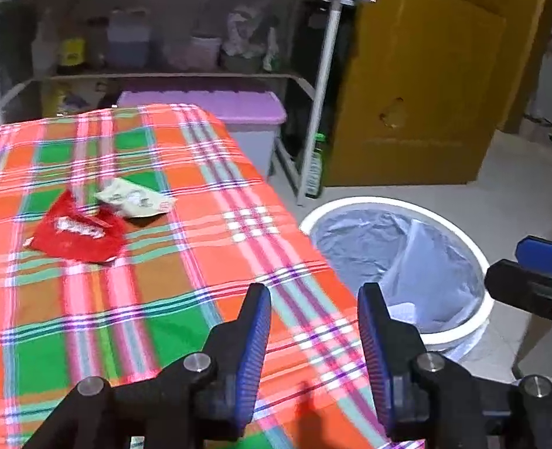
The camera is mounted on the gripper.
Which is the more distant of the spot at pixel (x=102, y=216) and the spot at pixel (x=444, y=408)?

Given the spot at pixel (x=102, y=216) and the spot at pixel (x=444, y=408), the farther one from the lens is the spot at pixel (x=102, y=216).

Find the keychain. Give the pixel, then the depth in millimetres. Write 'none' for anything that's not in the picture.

none

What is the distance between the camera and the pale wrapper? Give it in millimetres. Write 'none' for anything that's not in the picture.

From where the picture was taken, the pale wrapper is about 349 mm away.

